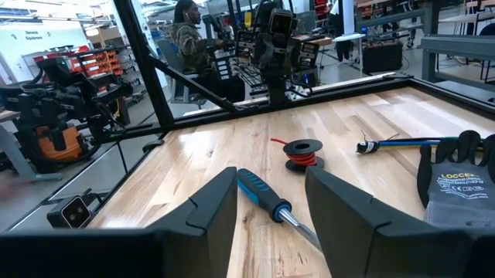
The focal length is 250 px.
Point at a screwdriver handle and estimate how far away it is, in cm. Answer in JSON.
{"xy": [257, 189], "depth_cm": 35.8}
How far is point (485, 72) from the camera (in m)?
1.52
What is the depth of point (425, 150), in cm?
37.9
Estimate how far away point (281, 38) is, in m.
0.55
